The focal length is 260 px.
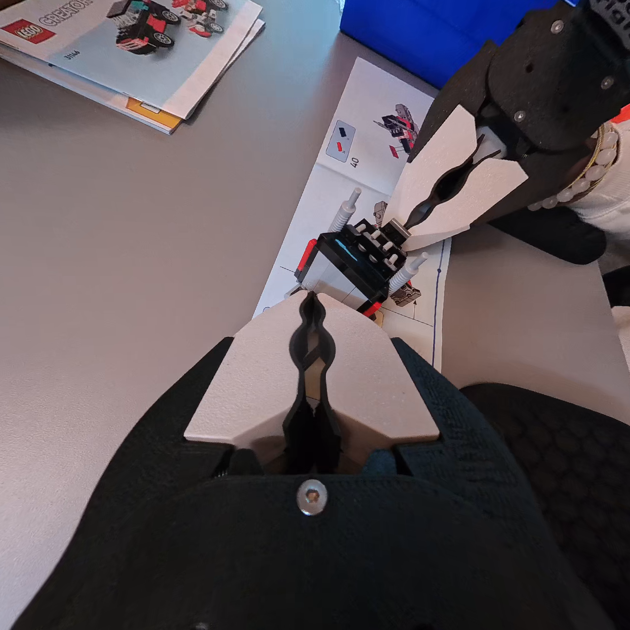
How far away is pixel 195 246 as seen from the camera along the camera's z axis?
0.517 ft

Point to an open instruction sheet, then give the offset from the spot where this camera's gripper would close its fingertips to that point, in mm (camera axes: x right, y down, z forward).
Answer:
(361, 143), offset (43, -147, 97)

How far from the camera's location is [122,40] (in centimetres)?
19.8

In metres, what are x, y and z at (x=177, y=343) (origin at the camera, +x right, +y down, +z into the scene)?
(-0.070, 0.015, 0.135)

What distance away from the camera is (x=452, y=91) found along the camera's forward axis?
159 millimetres

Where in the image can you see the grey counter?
(136,238)

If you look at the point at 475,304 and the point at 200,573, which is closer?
the point at 200,573

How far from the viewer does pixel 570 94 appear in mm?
147

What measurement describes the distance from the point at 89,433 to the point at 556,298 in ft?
1.146

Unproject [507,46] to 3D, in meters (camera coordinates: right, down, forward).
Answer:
(0.107, -0.149, 0.147)

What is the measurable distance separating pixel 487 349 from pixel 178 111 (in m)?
0.280

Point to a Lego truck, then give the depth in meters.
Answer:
[354,265], 0.117 meters

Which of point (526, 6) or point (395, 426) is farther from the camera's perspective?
point (526, 6)

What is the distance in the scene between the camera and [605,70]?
0.142 metres

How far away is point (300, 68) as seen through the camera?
0.257 m

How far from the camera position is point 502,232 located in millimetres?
255

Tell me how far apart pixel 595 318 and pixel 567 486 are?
0.604ft

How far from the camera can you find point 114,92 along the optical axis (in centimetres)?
18.0

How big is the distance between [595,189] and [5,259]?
40.5 centimetres

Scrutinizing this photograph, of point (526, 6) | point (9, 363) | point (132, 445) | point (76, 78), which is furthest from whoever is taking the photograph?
point (526, 6)
